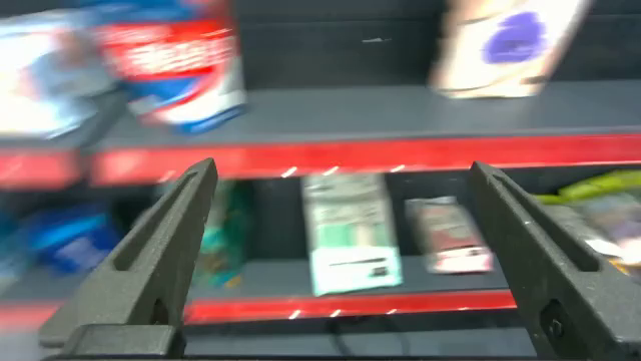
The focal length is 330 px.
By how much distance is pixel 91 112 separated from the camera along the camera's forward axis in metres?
0.463

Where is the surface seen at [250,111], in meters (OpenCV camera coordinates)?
(-0.098, -0.107, 0.472)

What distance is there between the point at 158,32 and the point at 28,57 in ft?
0.568

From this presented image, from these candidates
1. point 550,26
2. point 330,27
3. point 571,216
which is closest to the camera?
point 550,26

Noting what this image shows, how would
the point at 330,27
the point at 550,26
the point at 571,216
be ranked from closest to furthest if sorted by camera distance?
the point at 550,26, the point at 330,27, the point at 571,216

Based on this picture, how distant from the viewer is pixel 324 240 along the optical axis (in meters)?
0.720

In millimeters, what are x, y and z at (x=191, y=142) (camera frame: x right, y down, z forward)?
(-163, -55, 421)

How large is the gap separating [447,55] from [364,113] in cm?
14.1

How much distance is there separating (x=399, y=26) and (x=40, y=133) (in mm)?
596

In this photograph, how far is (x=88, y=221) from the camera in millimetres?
695

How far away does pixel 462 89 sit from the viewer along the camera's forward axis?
0.471 meters

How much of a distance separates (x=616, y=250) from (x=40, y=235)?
126.5 centimetres

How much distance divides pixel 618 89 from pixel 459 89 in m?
0.231

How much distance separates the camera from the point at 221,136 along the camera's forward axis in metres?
0.427

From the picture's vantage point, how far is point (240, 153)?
1.344 ft

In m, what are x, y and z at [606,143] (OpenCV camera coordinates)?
(0.361, -0.053, 0.407)

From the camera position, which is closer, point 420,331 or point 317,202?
point 317,202

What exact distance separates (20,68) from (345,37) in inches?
19.32

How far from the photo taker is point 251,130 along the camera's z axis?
434mm

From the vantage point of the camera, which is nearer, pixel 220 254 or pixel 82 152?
pixel 82 152

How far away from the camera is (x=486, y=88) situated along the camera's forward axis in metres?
0.464

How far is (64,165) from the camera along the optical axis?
42.1cm

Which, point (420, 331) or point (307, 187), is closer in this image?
point (307, 187)
